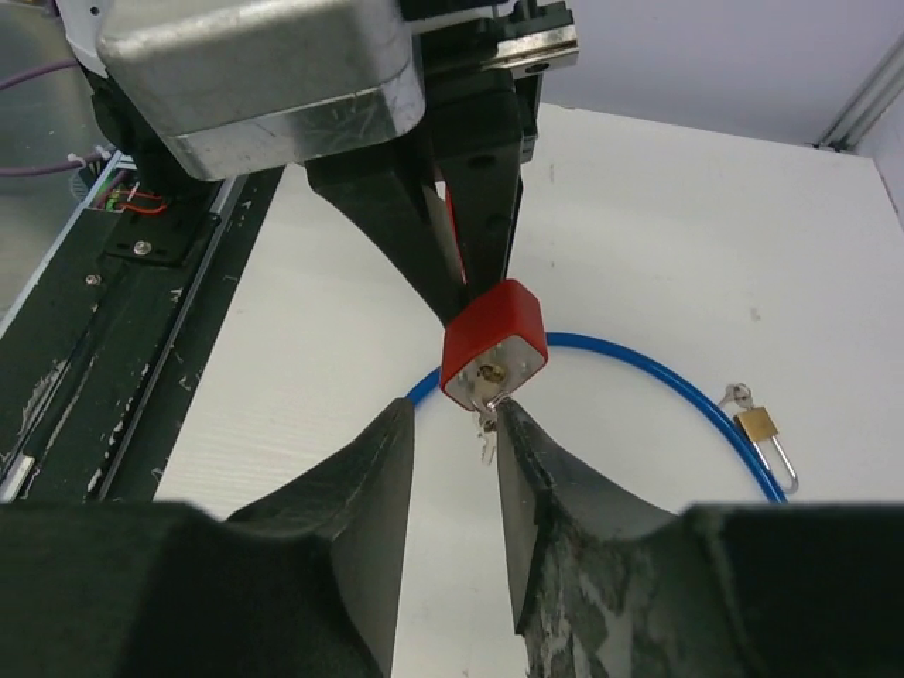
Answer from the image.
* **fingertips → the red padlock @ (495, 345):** 2.7 centimetres
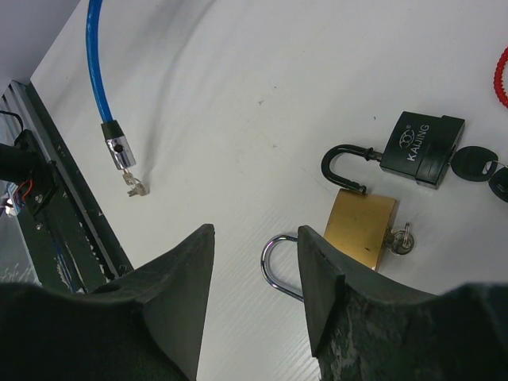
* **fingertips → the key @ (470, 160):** 18.8 centimetres
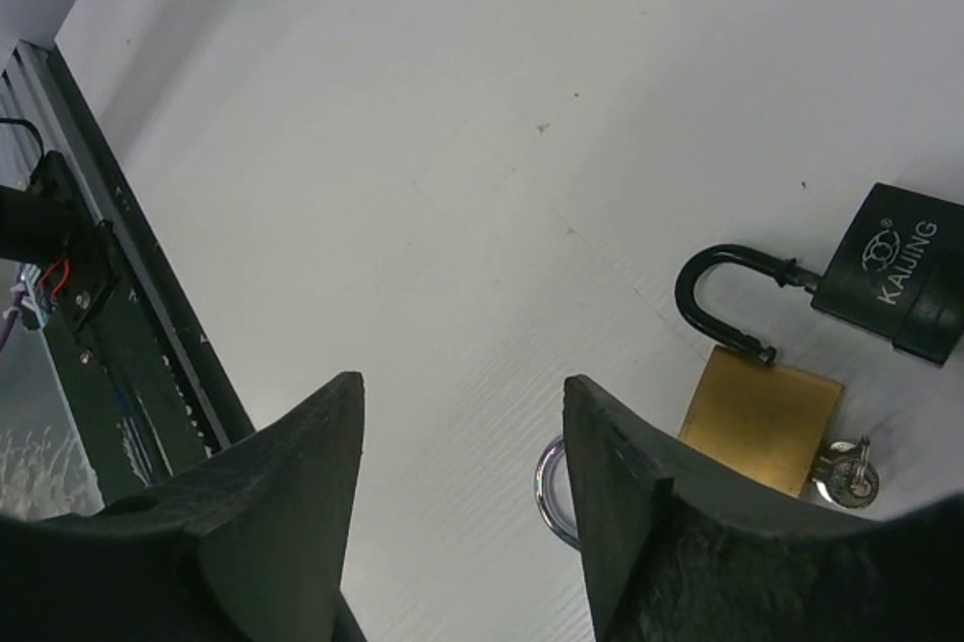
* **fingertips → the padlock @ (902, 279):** 17.4 centimetres
